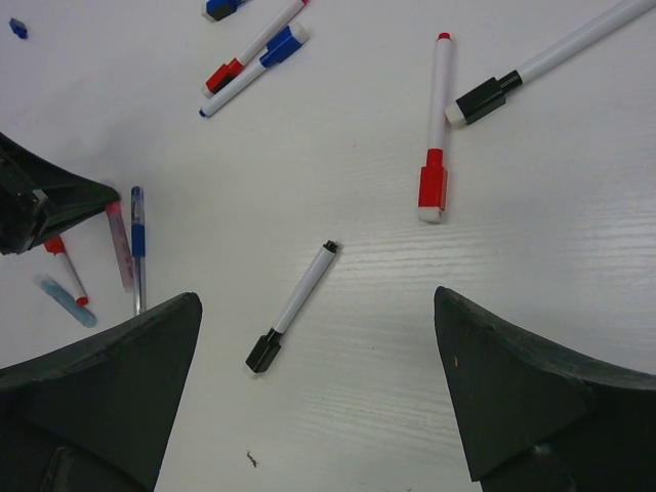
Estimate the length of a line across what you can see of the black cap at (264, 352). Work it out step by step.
Physical size: about 3.1 cm
Edge pixels: (253, 370), (277, 332)
Size in the image = sqrt((277 - 253)^2 + (370 - 332)^2) = 45 px
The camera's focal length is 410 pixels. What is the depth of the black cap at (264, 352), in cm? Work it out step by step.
Distance = focal length * physical size / size in the image = 410 * 3.1 / 45 = 28.2 cm
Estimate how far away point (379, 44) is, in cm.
26.3
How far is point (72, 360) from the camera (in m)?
0.085
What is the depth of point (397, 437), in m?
0.232
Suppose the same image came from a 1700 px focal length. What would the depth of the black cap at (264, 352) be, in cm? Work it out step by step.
Distance = focal length * physical size / size in the image = 1700 * 3.1 / 45 = 117.1 cm
